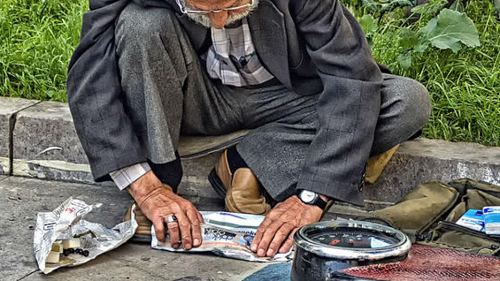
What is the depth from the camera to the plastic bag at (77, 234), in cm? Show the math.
Opposite edges: (37, 269), (136, 221)
Actual size across the view ≈ 32.2 cm
Size in pixels = √((136 - 37)² + (269 - 221)²) = 110 px
Focal length ≈ 1120 px
Depth = focal length × actual size / size in pixels = 1120 × 32.2 / 110 = 327.9 cm
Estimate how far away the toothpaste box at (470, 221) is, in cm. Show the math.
Opposite edges: (455, 222), (484, 222)
Actual size across the view ≈ 8.6 cm
Size in pixels = 484 - 455 = 29 px
Depth = focal length × actual size / size in pixels = 1120 × 8.6 / 29 = 332.1 cm
